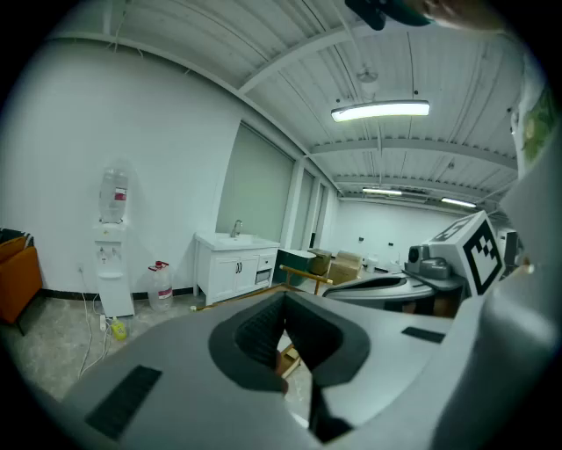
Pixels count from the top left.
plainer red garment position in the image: No plainer red garment in this image
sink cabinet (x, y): [234, 268]
